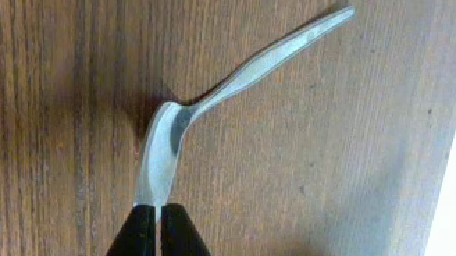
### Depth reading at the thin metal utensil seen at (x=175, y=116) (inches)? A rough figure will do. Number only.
5

